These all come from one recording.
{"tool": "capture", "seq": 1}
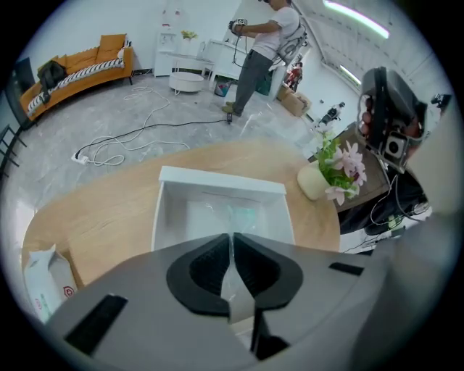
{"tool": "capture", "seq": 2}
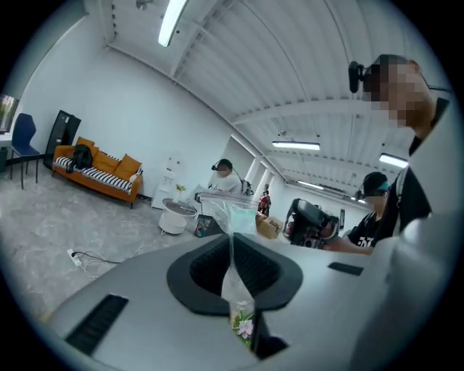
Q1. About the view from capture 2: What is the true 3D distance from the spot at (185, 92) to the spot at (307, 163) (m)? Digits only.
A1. 4.35

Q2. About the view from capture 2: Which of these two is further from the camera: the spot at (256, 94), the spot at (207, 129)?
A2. spot at (207, 129)

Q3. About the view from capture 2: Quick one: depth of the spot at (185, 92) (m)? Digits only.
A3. 2.10

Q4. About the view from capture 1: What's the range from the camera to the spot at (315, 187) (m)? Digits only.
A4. 0.27

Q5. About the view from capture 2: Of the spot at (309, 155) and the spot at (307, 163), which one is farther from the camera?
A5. spot at (307, 163)

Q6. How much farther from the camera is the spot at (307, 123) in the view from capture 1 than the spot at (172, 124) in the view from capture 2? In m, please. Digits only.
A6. 1.13

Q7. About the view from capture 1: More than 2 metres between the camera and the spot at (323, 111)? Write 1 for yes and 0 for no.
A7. 1

